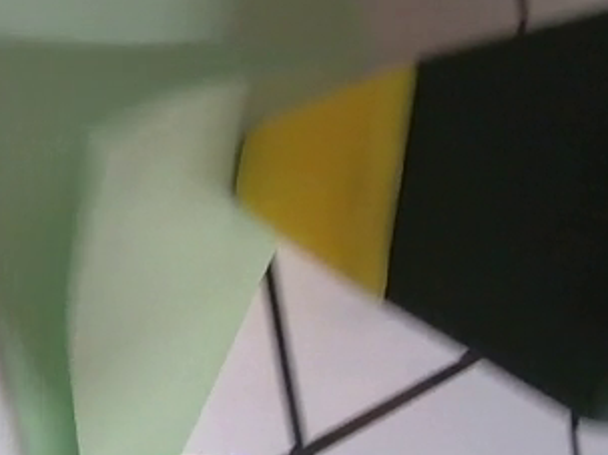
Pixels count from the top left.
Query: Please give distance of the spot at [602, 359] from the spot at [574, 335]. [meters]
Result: ~0.005 m
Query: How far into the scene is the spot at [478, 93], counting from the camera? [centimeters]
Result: ~11.3 cm
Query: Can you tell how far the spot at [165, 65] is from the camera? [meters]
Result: ~0.146 m
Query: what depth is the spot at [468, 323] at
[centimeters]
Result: ~11.3 cm
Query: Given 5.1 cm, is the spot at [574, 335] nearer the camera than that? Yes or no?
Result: no
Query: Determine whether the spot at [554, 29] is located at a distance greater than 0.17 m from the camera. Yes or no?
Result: no
